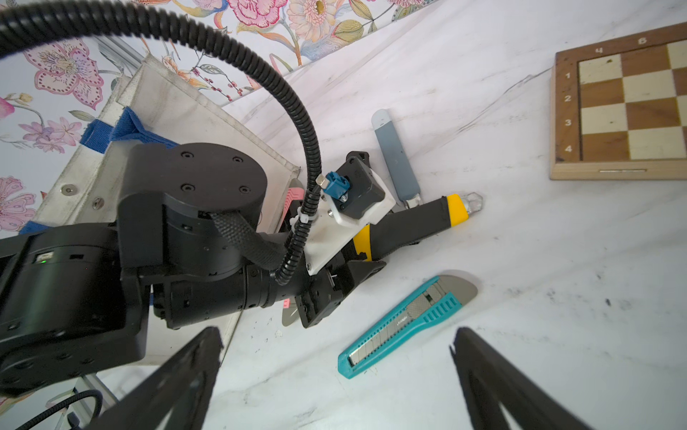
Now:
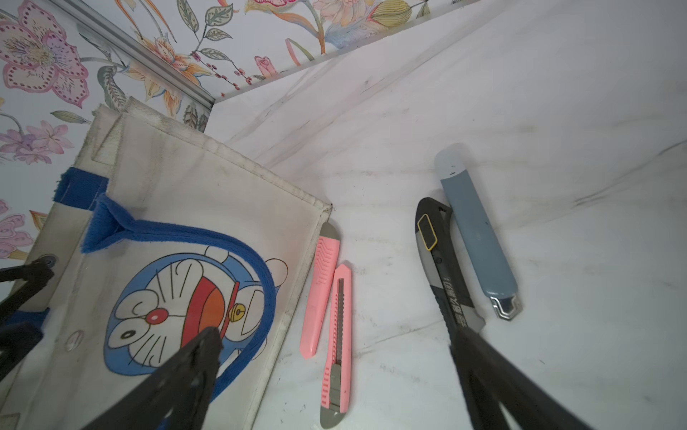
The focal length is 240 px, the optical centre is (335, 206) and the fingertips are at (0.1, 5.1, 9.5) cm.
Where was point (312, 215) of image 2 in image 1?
[284, 174]
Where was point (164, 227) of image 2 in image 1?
[165, 139]
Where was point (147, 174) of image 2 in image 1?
[156, 105]
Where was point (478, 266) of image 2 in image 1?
[396, 182]
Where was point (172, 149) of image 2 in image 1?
[174, 96]
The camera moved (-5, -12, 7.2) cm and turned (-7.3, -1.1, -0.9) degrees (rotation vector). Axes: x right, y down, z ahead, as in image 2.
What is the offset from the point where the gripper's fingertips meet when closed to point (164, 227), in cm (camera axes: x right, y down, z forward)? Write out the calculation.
Match in image 1: (165, 139)
Lens distortion: small
Corrected for the turn = (165, 139) rotated by (7.3, 1.1, 0.9) degrees = (166, 103)
Disparity in y = 103 - 227 = -124 px
Pixels from centre = 103 - 206 = -103 px
Depth = (focal length * move down - pixels from centre * move ahead) / disparity = (240 * (-12) - (-103) * 7.2) / (-124) = (-2880 - (-741.6)) / (-124) = -2138.4 / (-124) = 17.2 cm
Right of the camera = (x - centre x) * depth / focal length = (164 - 335) * 17.2 / 240 = -12.3 cm
Down from the camera = (y - centre y) * depth / focal length = (227 - 206) * 17.2 / 240 = 1.5 cm
From the fingertips = (right, down, depth) - fingertips = (-12.3, 1.5, 17.2) - (0.1, 5.1, 9.5) = (-12.4, -3.6, 7.7) cm
Between the fingers? no
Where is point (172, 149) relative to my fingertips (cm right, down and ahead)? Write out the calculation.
Match in image 1: (174, 96)
Lens distortion: small
Corrected for the turn = (174, 96) rotated by (7.3, 1.1, 0.9) degrees = (172, 56)
Disparity in y = 56 - 149 = -93 px
Pixels from centre = 56 - 206 = -150 px
Depth = (focal length * move down - pixels from centre * move ahead) / disparity = (240 * (-12) - (-150) * 7.2) / (-93) = (-2880 - (-1080)) / (-93) = -1800 / (-93) = 19.4 cm
Right of the camera ≈ -13.1 cm
Down from the camera ≈ -4.2 cm
From the fingertips = (right, down, depth) - fingertips = (-13.1, -4.2, 19.4) - (0.1, 5.1, 9.5) = (-13.2, -9.3, 9.9) cm
Between the fingers? no
